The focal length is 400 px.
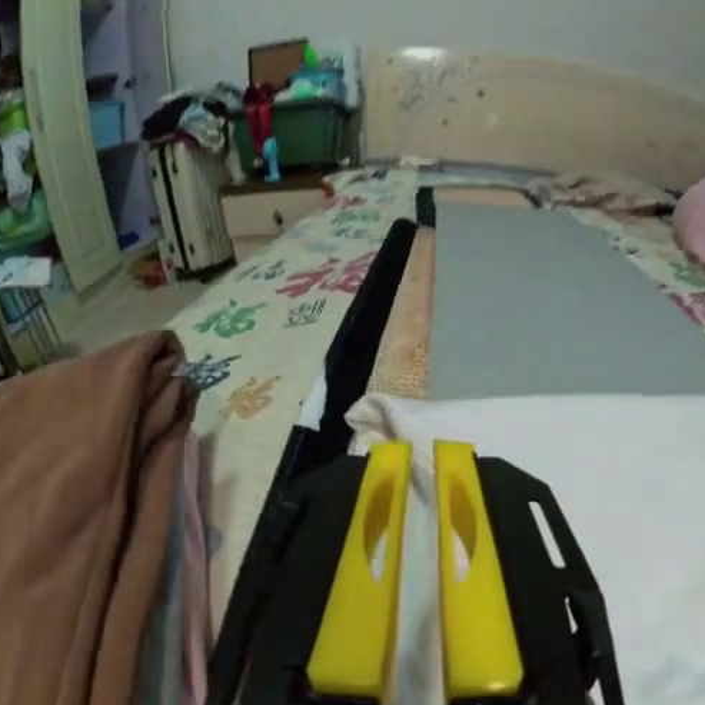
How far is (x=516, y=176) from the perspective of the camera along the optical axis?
214.2cm

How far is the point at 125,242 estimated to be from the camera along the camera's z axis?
3108 mm

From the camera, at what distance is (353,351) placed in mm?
601

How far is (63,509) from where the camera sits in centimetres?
23.3

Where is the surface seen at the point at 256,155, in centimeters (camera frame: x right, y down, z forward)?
(-58.8, -118.2, 228.9)

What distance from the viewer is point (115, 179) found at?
286.6 cm

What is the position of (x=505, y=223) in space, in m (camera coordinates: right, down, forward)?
(0.489, -0.445, 1.263)

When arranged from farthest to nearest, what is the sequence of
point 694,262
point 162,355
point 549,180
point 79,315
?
point 79,315 → point 549,180 → point 694,262 → point 162,355

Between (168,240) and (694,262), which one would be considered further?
(168,240)

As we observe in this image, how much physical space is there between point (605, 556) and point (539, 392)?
242mm

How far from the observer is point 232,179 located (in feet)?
8.205

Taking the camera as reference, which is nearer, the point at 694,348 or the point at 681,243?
the point at 694,348

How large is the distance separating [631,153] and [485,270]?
215.9cm

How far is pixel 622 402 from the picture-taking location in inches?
17.60

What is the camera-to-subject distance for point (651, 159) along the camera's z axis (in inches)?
79.25

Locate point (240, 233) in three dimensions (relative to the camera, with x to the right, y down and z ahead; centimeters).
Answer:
(-63.9, -68.5, 226.6)

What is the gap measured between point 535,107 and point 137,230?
10.166 feet

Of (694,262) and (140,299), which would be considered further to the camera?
(140,299)

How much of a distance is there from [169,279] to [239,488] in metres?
2.723

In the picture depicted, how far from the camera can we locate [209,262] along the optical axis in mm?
2644

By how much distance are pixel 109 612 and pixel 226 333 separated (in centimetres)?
58.8

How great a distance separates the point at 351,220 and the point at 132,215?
2.657 m

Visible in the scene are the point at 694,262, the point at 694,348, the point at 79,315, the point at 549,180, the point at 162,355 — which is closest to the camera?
the point at 162,355
